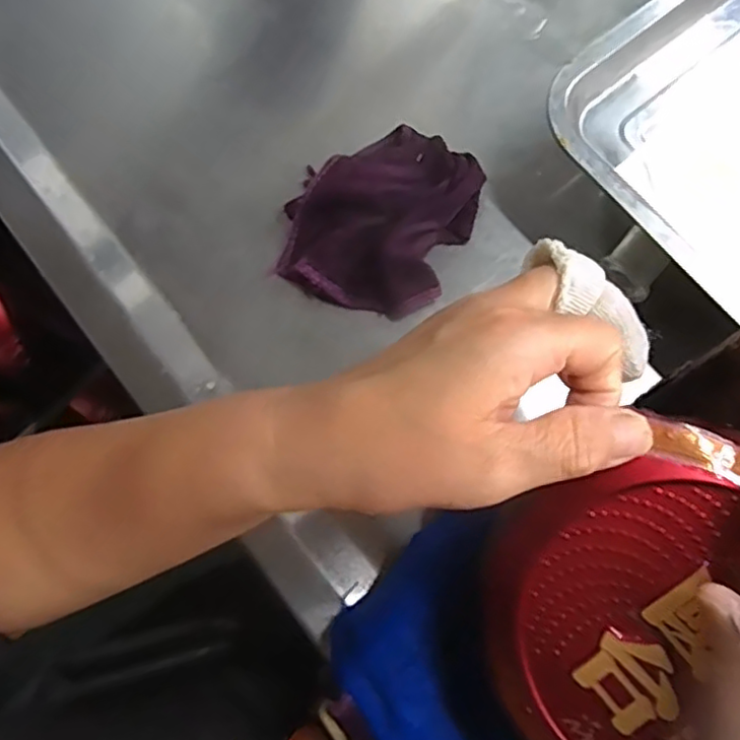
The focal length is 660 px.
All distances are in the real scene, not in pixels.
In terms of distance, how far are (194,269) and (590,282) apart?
0.232 m

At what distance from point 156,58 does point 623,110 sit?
410 millimetres

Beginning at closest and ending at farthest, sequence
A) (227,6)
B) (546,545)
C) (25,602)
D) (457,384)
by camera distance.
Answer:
(457,384) → (546,545) → (25,602) → (227,6)

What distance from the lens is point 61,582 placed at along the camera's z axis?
27.4cm

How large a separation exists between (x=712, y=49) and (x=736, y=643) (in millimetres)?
310

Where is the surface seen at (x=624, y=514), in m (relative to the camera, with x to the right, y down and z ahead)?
(0.087, 0.048, 0.222)

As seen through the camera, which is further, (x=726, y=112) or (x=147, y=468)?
(x=726, y=112)

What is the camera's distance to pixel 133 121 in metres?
0.582

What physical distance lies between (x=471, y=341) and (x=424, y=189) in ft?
0.578

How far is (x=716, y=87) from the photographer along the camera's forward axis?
1.116ft

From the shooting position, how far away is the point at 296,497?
221 mm

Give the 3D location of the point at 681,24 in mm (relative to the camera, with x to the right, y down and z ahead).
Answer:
(173, -192, 340)

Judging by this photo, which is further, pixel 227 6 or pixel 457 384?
pixel 227 6

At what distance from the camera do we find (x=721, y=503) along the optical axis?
0.212m

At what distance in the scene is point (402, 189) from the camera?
0.360 metres

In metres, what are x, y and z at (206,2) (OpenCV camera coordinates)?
(-0.136, -0.312, 0.551)

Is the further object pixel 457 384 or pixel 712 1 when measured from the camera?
pixel 712 1

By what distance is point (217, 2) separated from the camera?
21.81 inches

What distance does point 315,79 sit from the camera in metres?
0.615

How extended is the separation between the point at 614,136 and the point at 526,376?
0.193 metres

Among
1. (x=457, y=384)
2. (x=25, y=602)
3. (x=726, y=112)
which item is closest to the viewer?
(x=457, y=384)

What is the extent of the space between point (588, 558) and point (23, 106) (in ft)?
1.721

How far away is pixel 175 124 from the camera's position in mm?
601
